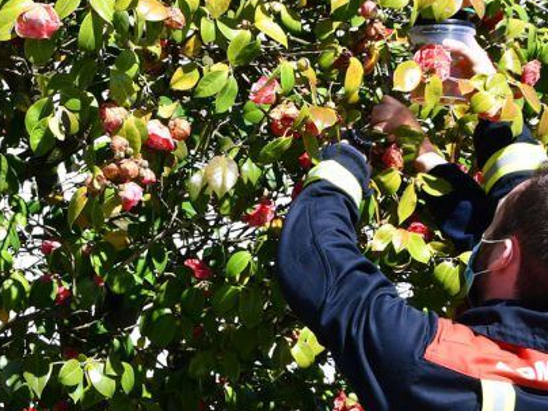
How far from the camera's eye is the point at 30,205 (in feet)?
9.78

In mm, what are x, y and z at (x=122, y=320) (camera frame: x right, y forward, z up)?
(-444, 3423, -338)

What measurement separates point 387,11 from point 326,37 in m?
0.57

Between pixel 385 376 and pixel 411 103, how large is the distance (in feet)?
2.58

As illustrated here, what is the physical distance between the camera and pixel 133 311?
3237 mm

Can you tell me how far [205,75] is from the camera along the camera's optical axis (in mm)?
2515

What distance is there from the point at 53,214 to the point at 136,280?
1.51 ft

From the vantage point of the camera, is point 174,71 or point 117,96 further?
point 174,71

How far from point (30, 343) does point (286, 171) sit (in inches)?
36.2

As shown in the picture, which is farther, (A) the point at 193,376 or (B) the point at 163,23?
(A) the point at 193,376

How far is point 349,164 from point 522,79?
917 mm

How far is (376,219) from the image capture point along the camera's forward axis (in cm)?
263

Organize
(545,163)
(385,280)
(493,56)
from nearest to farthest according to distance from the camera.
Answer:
(385,280)
(545,163)
(493,56)

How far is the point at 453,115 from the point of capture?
2.71 metres

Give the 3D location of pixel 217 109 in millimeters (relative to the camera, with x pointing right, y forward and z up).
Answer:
(-121, 2516, 205)

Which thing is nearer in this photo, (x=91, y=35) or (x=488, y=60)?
(x=91, y=35)

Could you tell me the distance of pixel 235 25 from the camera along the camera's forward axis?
259cm

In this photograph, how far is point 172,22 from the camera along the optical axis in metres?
2.32

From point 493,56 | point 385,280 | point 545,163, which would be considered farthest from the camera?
point 493,56

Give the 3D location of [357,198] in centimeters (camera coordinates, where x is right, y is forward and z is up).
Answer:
(16, 222, 1)

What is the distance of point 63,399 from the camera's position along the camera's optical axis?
3.07 meters

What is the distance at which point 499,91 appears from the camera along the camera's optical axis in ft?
8.28

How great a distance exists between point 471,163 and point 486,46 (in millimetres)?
426
